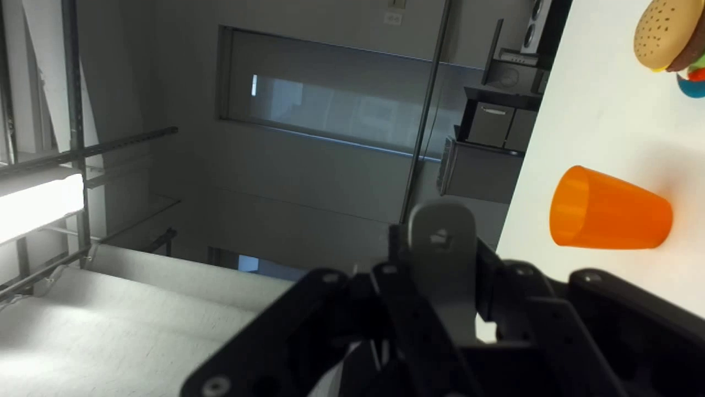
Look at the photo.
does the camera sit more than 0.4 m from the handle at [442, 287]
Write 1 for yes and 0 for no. 0
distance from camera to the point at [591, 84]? 0.59 m
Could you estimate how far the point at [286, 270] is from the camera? 4.08 m
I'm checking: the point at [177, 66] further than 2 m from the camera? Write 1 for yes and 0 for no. 1
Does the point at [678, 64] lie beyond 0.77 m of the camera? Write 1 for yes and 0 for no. 0
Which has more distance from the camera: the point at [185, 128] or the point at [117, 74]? The point at [185, 128]
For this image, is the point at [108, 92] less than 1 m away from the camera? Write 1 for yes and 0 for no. 0
